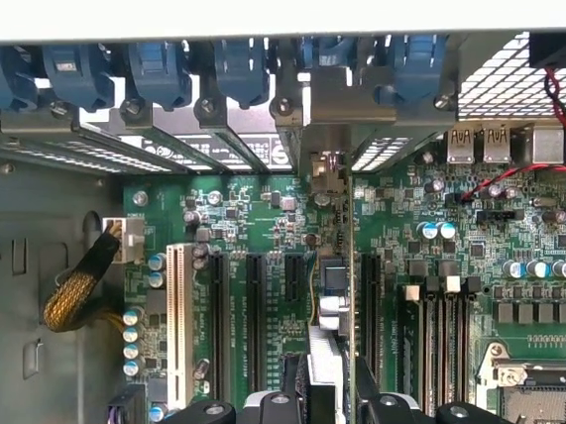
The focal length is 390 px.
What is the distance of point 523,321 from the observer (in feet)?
0.646

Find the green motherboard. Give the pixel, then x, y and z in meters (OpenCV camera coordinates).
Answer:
(267,227), at (-0.009, 0.009, 0.214)

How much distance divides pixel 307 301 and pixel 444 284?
0.234ft

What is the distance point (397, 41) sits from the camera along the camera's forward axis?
3.44 inches

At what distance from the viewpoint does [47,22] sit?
0.211ft

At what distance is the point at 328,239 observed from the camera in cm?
21.2

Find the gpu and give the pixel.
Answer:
(331, 277)

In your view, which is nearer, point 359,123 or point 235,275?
point 359,123

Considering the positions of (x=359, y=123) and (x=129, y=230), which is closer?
(x=359, y=123)

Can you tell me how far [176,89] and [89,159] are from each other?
0.079m

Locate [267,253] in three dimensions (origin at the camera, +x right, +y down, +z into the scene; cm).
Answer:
(-0.9, 2.3, 21.4)

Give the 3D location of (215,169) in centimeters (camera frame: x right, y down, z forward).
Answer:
(-3.5, -2.2, 20.6)

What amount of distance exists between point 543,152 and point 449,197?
47 mm

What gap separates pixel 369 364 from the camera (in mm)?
205

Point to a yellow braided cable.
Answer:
(78, 287)

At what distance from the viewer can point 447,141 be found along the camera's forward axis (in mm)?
192

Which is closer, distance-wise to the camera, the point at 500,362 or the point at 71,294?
the point at 71,294

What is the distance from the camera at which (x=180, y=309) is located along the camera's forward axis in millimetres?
205

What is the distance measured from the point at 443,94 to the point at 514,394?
182 millimetres

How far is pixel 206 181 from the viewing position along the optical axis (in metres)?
0.217
